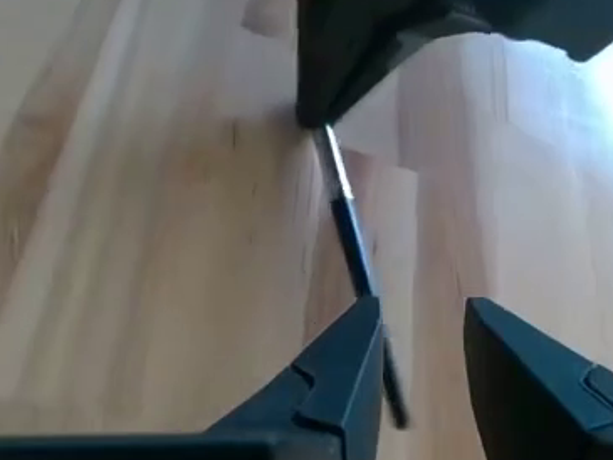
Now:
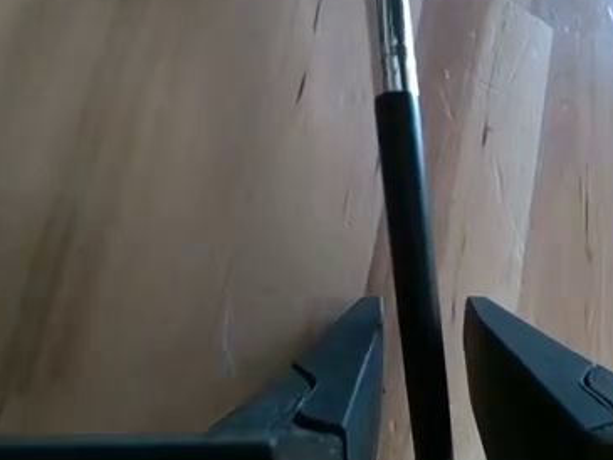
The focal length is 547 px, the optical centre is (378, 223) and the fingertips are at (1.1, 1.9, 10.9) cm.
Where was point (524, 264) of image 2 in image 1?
[414, 328]
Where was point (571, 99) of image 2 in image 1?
[437, 214]
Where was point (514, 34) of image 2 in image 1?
[388, 182]
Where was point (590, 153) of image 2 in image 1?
[457, 246]
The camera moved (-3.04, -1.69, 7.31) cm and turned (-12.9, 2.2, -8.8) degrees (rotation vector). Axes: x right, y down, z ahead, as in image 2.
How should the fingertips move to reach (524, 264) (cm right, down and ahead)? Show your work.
Match in image 1: (414, 328)
Lens distortion: small
With the camera's turn undone = (414, 328) rotated by (12.9, -2.2, 8.8) degrees = (386, 207)
Parallax in x = 386 - 524 = -138 px
Pixels from centre = 386 - 378 = 8 px
Depth = (focal length * move right - pixels from centre * move ahead) / parallax = (547 * (-3.04) - 8 * 7.31) / (-138) = (-1662.88 - 58.48) / (-138) = -1721.36 / (-138) = 12.5 cm
Right of the camera = (x - centre x) * depth / focal length = (524 - 378) * 12.5 / 547 = 3.3 cm
Down from the camera = (y - centre y) * depth / focal length = (264 - 223) * 12.5 / 547 = 0.9 cm
Offset = (right, down, depth) - fingertips = (3.3, 0.9, 12.5) - (1.1, 1.9, 10.9) = (2.2, -1.0, 1.6) cm
Is that point where the fingertips would close? no
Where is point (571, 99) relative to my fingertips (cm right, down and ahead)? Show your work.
Match in image 1: (437, 214)
Lens distortion: small
With the camera's turn undone = (437, 214) rotated by (12.9, -2.2, 8.8) degrees = (427, 97)
Parallax in x = 427 - 571 = -144 px
Pixels from centre = 427 - 378 = 49 px
Depth = (focal length * move right - pixels from centre * move ahead) / parallax = (547 * (-3.04) - 49 * 7.31) / (-144) = (-1662.88 - 358.19) / (-144) = -2021.07 / (-144) = 14.0 cm
Right of the camera = (x - centre x) * depth / focal length = (571 - 378) * 14.0 / 547 = 4.9 cm
Down from the camera = (y - centre y) * depth / focal length = (99 - 223) * 14.0 / 547 = -3.2 cm
Offset = (right, down, depth) - fingertips = (4.9, -3.2, 14.0) - (1.1, 1.9, 10.9) = (3.8, -5.1, 3.1) cm
Is that point where the fingertips would close? no
